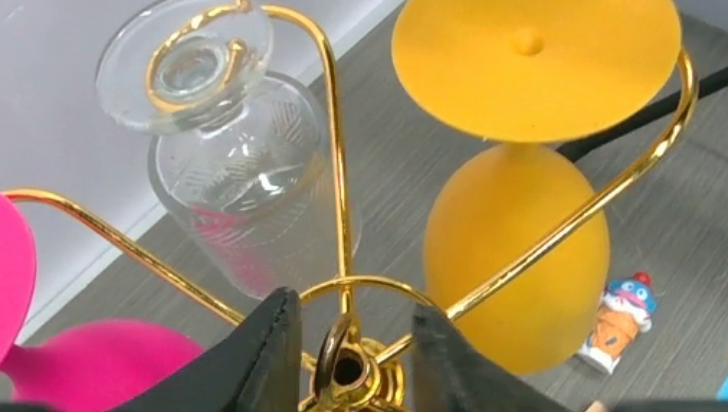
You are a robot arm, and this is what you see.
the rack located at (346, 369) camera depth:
15.1 centimeters
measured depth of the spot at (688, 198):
51.8 centimeters
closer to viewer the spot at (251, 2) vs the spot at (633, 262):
the spot at (251, 2)
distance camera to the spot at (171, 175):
20.4 centimeters
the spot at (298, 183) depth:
21.5 centimeters
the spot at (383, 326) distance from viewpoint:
49.4 centimeters
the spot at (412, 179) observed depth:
56.7 centimeters
